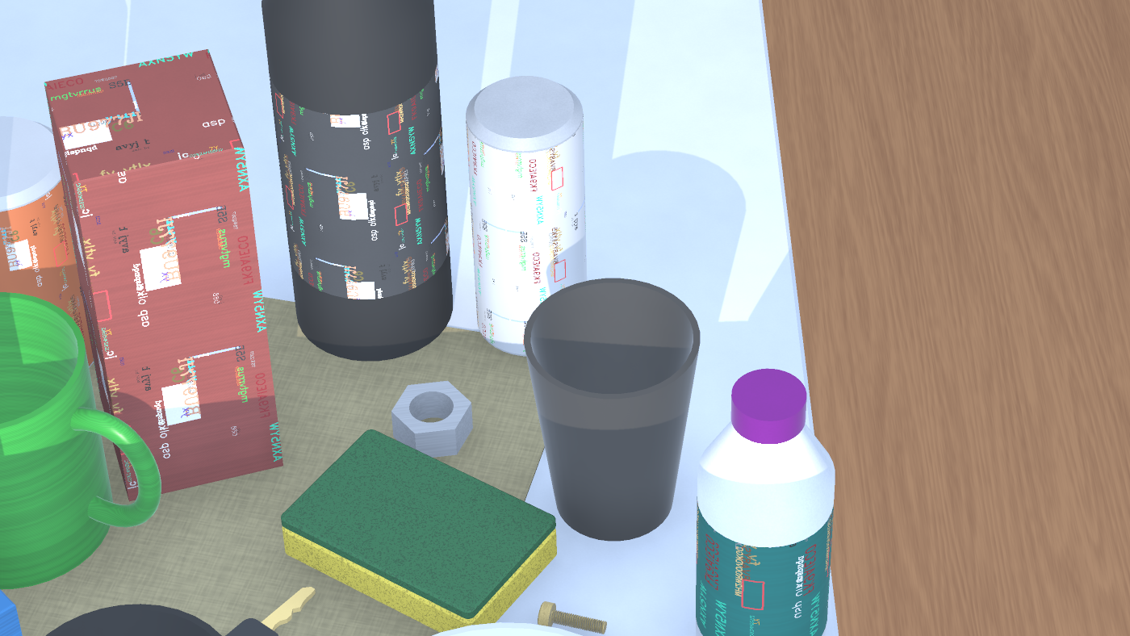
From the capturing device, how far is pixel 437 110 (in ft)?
4.419

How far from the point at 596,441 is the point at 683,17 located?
0.401m

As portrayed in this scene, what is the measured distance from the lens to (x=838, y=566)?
7.828 feet

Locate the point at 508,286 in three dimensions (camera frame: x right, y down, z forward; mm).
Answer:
(-26, -15, 1377)

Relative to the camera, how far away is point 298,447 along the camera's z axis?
1.370m

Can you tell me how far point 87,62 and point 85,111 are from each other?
0.344 metres

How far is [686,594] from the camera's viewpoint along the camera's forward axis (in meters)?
1.300

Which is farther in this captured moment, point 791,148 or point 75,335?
point 791,148

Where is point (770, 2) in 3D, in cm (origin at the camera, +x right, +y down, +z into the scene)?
(20.3, -31.2, 293.8)

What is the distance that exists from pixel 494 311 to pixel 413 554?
0.155 m

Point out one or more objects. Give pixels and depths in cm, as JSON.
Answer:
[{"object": "bottle", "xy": [764, 516], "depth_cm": 119.2}, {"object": "box", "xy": [169, 265], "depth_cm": 126.2}]

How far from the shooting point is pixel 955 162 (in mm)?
2752

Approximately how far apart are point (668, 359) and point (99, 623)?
28.0 centimetres

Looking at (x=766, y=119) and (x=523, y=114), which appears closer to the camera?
(x=523, y=114)

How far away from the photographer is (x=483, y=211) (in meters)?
1.356

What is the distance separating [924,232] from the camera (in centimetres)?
268.2

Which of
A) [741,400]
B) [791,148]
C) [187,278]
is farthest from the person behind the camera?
[791,148]

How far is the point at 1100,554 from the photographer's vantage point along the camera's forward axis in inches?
94.10
